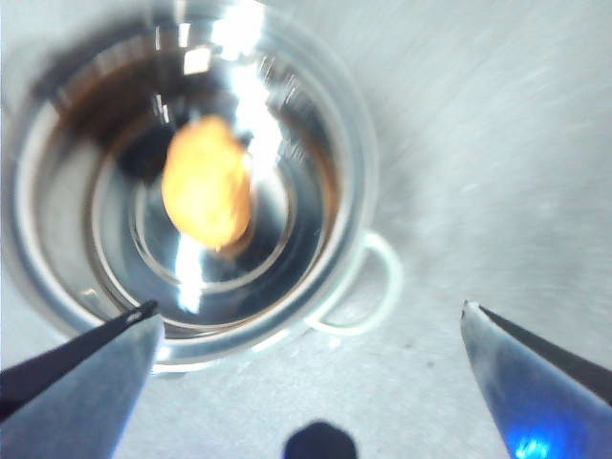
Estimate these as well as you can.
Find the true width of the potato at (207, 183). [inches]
2.5 in
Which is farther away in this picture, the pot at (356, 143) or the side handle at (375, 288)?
the side handle
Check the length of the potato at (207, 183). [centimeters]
9.8 cm
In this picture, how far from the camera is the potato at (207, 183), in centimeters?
29.8 cm
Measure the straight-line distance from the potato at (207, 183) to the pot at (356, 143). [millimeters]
105 mm
